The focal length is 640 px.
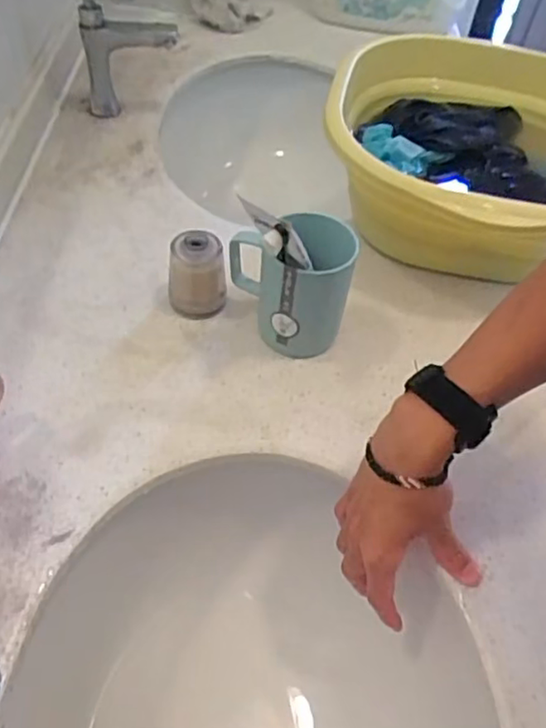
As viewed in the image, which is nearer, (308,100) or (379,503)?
(379,503)

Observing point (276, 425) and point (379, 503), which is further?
point (276, 425)

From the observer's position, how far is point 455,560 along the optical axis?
18.06 inches

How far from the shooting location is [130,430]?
0.529 metres

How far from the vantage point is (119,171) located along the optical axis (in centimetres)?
77.3

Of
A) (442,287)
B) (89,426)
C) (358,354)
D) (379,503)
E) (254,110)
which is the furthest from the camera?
(254,110)

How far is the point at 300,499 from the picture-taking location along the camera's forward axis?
1.813 feet

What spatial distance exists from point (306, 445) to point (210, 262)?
18.3 cm

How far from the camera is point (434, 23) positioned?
3.530ft

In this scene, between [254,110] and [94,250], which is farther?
[254,110]

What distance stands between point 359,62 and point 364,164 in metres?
0.216

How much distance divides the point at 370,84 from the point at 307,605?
0.584m

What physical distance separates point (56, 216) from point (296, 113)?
47.6cm

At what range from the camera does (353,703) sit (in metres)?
0.519

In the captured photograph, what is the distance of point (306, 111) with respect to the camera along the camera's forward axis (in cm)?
102.2

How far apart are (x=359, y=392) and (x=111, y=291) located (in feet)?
0.870

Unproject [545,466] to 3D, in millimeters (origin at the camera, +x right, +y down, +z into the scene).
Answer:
(230, 88, 535)

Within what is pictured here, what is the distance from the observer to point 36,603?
1.419ft

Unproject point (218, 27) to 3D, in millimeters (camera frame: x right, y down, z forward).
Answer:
(-86, -524, 1040)

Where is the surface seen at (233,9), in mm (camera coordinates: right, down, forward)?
(-62, -546, 1030)

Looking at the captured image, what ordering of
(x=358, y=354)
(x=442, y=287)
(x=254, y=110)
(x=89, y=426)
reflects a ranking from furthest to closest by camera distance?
(x=254, y=110) → (x=442, y=287) → (x=358, y=354) → (x=89, y=426)

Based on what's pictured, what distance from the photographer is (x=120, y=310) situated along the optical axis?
624 millimetres

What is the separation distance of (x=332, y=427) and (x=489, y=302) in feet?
0.764
